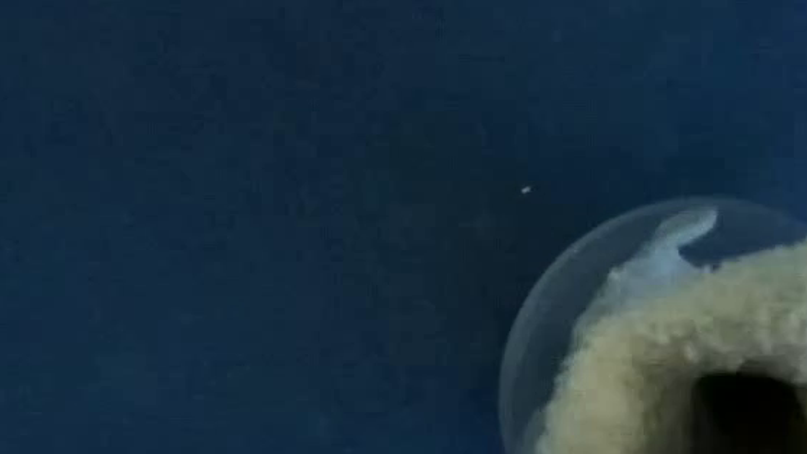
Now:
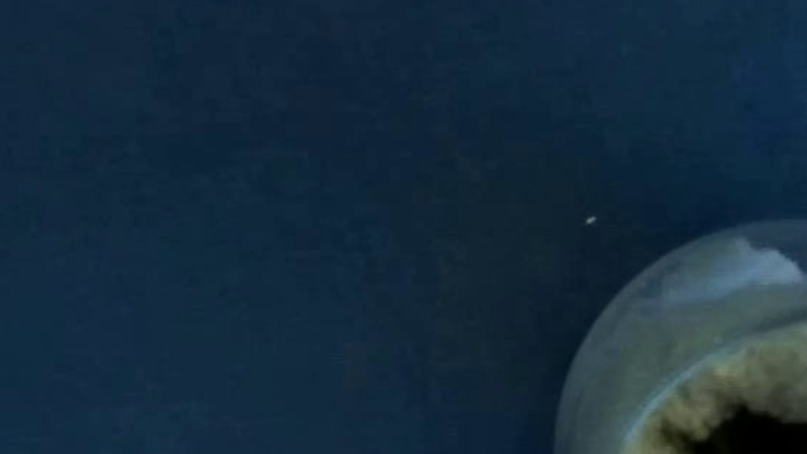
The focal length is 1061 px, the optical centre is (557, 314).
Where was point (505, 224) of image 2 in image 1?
[450, 193]
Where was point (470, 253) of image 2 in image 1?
[419, 219]
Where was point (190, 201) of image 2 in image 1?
[164, 171]
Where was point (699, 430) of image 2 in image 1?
moved
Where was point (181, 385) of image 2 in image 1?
[158, 337]
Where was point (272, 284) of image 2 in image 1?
[240, 246]
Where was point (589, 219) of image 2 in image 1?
[525, 188]
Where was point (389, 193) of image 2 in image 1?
[345, 164]
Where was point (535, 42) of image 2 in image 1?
[476, 30]
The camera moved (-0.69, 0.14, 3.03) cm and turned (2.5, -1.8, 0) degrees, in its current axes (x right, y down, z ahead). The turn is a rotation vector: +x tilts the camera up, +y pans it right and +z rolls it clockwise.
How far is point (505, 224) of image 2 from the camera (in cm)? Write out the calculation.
Same point in image 1: (450, 193)
Lens distortion: small
Without the rotation = (450, 193) rotated by (-2.5, 1.8, 0) degrees = (484, 240)
Parallax in x = 484 - 505 = -21 px
Pixels from centre = 484 - 557 = -73 px
Depth = (focal length * move right - pixels from centre * move ahead) / parallax = (1061 * (-0.69) - (-73) * 3.03) / (-21) = (-732.09 - (-221.19)) / (-21) = -510.9 / (-21) = 24.3 cm
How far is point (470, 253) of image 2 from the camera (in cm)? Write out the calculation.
Same point in image 1: (419, 219)
Lens distortion: small
Without the rotation = (419, 219) rotated by (-2.5, 1.8, 0) degrees = (453, 266)
Parallax in x = 453 - 470 = -17 px
Pixels from centre = 453 - 557 = -104 px
Depth = (focal length * move right - pixels from centre * move ahead) / parallax = (1061 * (-0.69) - (-104) * 3.03) / (-17) = (-732.09 - (-315.12)) / (-17) = -416.97 / (-17) = 24.5 cm
